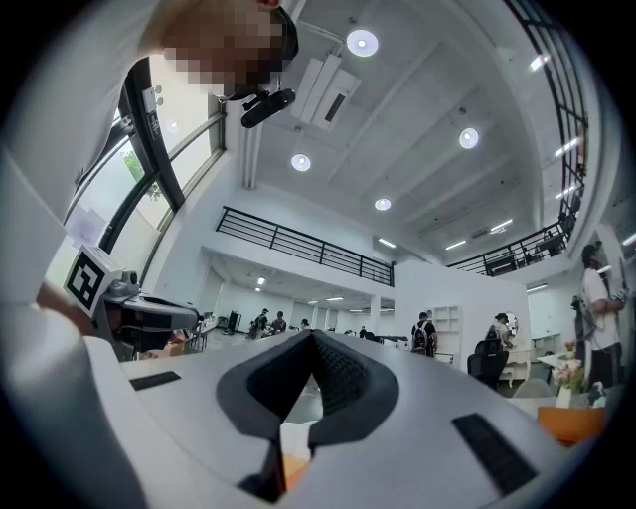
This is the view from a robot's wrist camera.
* **depth to the black balcony railing at pixel [297, 243]:** 4.52 meters
* **the point at [255, 170] vs the point at [237, 296] closest:** the point at [255, 170]
* **the point at [268, 151] depth value:** 4.43 meters
* **z offset the point at [278, 302] from the point at [397, 239]:** 1.58 meters
* **3D distance between the point at [278, 302] and the black balcony railing at pixel [297, 243]:** 4.78 meters
* **d(the point at [268, 151], the point at [397, 239]):** 6.35 meters
